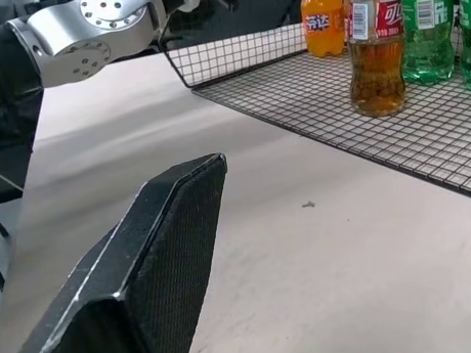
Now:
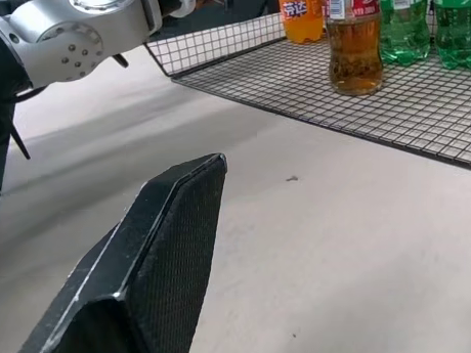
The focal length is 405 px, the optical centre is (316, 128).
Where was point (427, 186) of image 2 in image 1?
[448, 221]
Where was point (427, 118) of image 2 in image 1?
[449, 145]
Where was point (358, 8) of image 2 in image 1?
[382, 29]
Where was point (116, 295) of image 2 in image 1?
on the gripper
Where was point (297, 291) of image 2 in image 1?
[309, 331]
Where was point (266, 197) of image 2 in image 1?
[281, 224]
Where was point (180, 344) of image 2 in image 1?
on the gripper
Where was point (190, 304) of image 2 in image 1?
on the gripper
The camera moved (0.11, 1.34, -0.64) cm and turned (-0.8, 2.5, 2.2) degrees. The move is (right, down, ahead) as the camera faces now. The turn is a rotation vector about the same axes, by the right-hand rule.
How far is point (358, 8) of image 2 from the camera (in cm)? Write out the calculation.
Same point in image 1: (382, 29)
Lens distortion: small
Corrected for the turn = (382, 29) rotated by (0.8, -2.5, -2.2) degrees = (360, 21)
Parallax in y = 21 - 8 = 13 px
Pixels from centre = 21 - 128 = -107 px
Depth = (focal length * move down - pixels from centre * move ahead) / parallax = (405 * 1.34 - (-107) * (-0.64)) / 13 = (542.7 - 68.48) / 13 = 474.22 / 13 = 36.5 cm
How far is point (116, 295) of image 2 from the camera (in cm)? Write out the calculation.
Same point in image 1: it moves with the camera, so can't triangulate
Depth ≈ 5.6 cm
